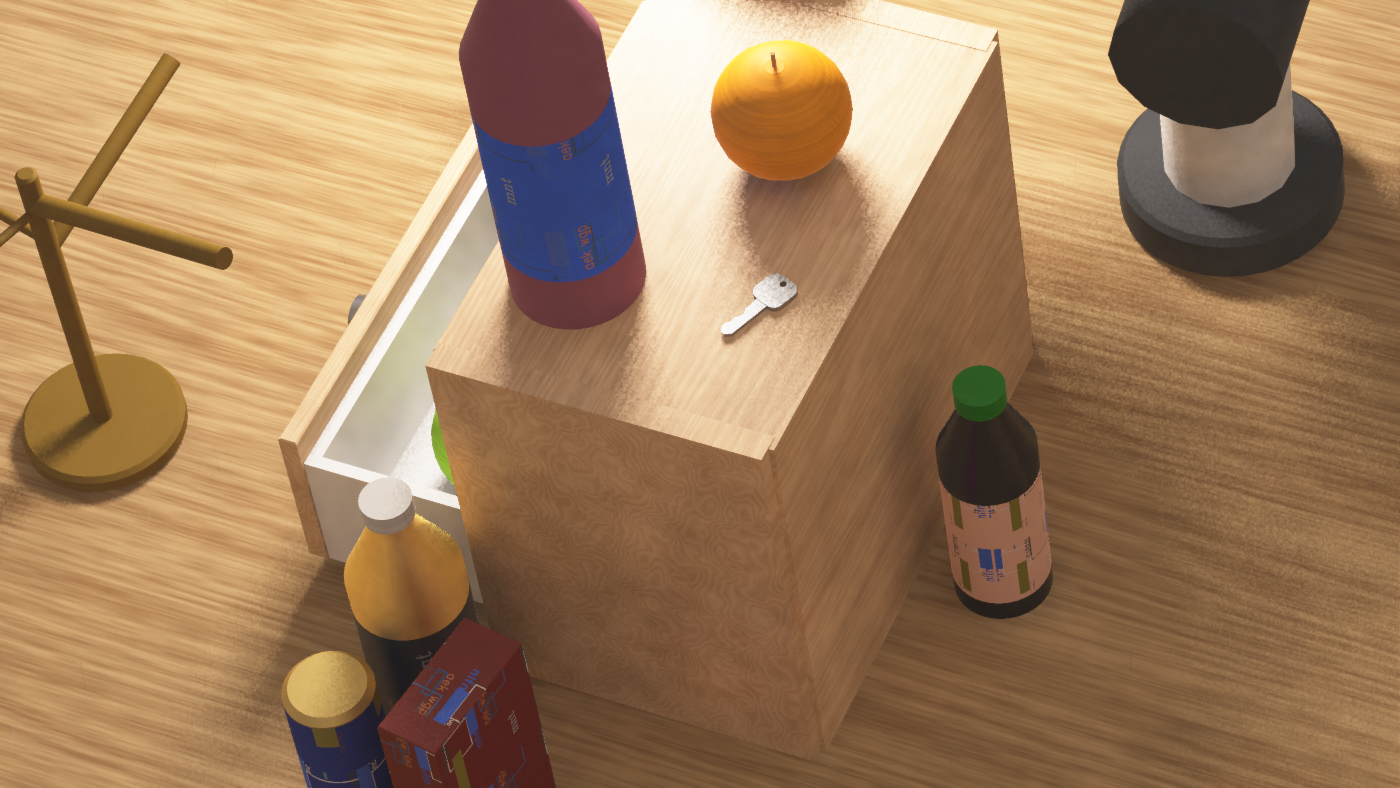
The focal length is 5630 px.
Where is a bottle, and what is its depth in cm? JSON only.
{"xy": [993, 500], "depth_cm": 317.4}
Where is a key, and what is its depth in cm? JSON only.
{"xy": [763, 301], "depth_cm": 306.6}
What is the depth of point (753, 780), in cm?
320.7
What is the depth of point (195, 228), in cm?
352.8
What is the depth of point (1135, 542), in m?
3.283
